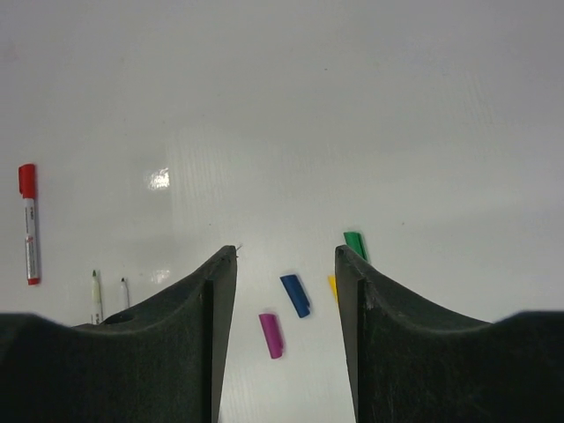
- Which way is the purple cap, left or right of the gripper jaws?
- left
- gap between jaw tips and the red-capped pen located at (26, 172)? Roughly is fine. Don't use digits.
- four hundred one millimetres
